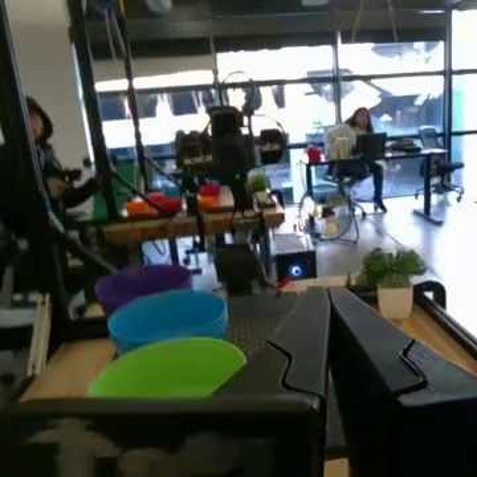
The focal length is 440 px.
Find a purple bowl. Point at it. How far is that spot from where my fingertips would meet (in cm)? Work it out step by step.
Where the fingertips would meet: pixel (338, 311), depth ≈ 10.9 cm
Purple bowl: pixel (135, 282), depth ≈ 58.3 cm
Ahead = object depth − fingertip depth = 58.3 − 10.9 = 47.4 cm
Right of the fingertips ≈ -22.7 cm
Down from the fingertips ≈ 4.3 cm
Straight-line distance = √(ahead² + right² + down²) = √(47.4² + (-22.7)² + 4.3²) = 52.7 cm
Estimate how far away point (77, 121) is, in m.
3.839
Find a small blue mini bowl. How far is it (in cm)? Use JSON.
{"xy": [183, 313], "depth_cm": 49.8}
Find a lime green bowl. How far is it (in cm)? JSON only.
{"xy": [178, 369], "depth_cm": 38.0}
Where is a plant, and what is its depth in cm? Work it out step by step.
Pixel: (390, 269)
Edge pixels: (362, 268), (424, 268)
Size in the image = 424 − 362 = 62 px
Physical size ≈ 11.6 cm
Distance from the camera = focal length × physical size / size in the image = 440 × 11.6 / 62 = 82.3 cm
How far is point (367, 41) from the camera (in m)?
4.582
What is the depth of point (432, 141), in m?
4.863
